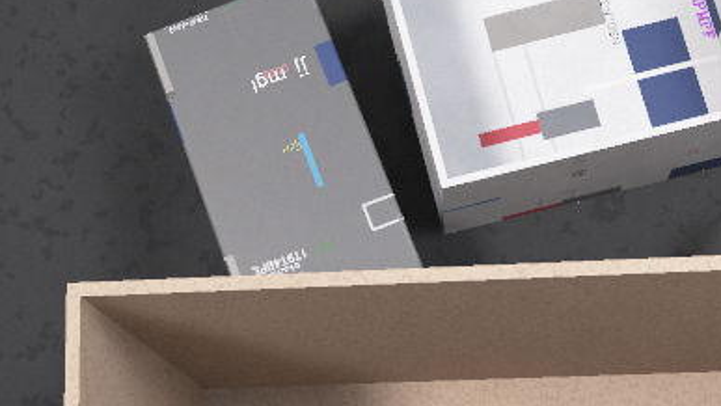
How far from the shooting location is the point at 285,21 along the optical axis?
601 mm

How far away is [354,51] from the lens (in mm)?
679

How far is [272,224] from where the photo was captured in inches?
22.90

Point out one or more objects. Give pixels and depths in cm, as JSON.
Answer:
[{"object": "box", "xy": [278, 138], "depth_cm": 59.0}]

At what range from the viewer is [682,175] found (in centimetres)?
65.6
